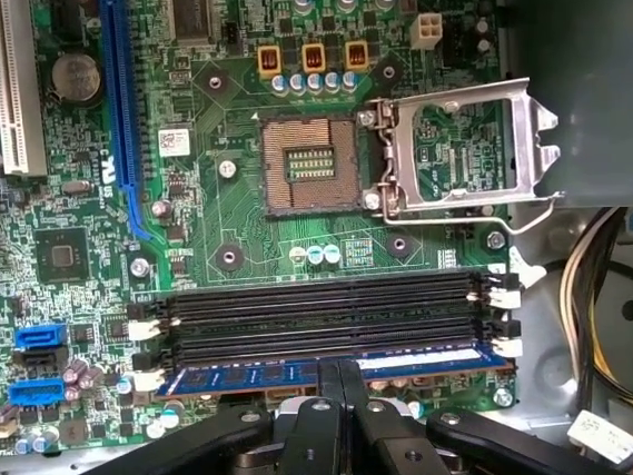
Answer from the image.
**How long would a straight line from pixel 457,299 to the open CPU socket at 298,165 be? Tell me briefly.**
A string stretched from pixel 457,299 to the open CPU socket at 298,165 would measure 9.0 cm.

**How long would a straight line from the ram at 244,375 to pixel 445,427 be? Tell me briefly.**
A string stretched from the ram at 244,375 to pixel 445,427 would measure 9.6 cm.

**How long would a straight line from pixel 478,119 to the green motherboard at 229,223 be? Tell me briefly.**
A string stretched from pixel 478,119 to the green motherboard at 229,223 would measure 11.8 cm.

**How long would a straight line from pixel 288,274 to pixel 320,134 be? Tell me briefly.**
A string stretched from pixel 288,274 to pixel 320,134 would measure 6.2 cm.

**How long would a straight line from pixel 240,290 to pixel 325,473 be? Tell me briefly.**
A string stretched from pixel 240,290 to pixel 325,473 would measure 11.2 cm.

